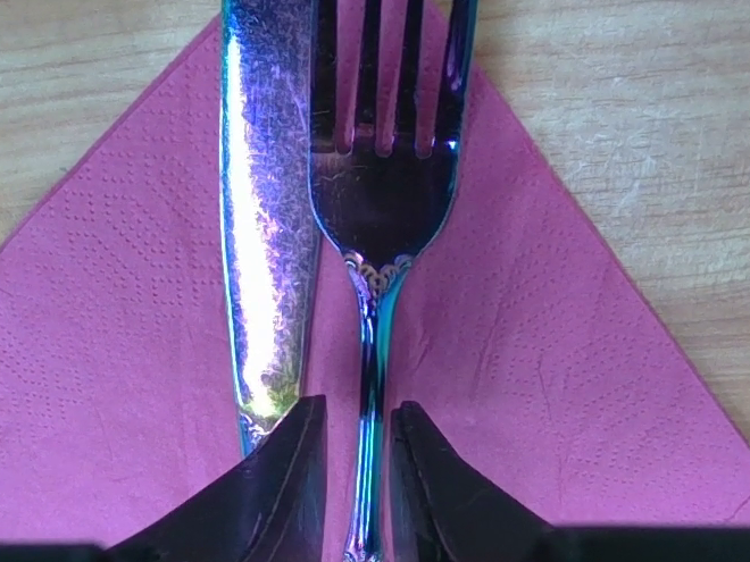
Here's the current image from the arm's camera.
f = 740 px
If a robot told to pick up whichever of the fork @ <383, 186> or the knife @ <264, 186> is on the left grabbed the wrong one, which did it grab?
the fork
To shift a zoomed-in viewing window from the knife @ <264, 186> over to the fork @ <383, 186>, would the window move left or right?
right
